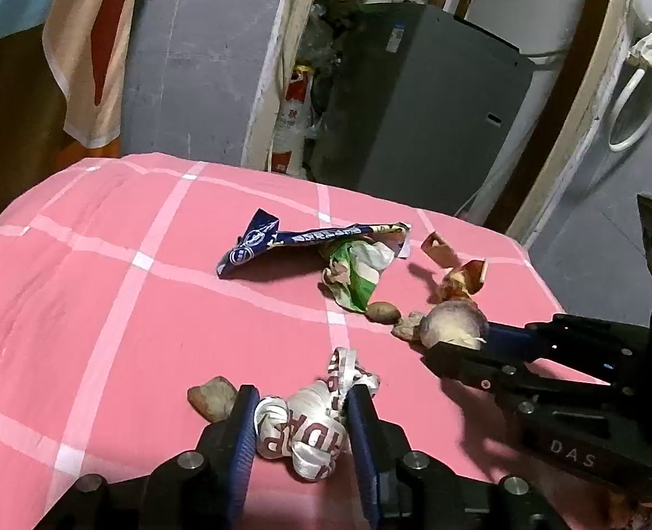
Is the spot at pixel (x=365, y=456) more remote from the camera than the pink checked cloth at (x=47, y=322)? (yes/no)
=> no
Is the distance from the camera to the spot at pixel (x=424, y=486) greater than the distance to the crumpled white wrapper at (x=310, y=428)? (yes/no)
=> no
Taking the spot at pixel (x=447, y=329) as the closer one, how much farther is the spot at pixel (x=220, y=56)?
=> roughly 0.277 m
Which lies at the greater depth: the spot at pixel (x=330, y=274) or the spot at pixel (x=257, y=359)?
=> the spot at pixel (x=330, y=274)
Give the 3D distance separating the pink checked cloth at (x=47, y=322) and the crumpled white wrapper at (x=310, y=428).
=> roughly 0.112 m
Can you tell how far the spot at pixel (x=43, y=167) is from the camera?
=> roughly 0.221 m
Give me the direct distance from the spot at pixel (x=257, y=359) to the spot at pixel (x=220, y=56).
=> roughly 0.509 m
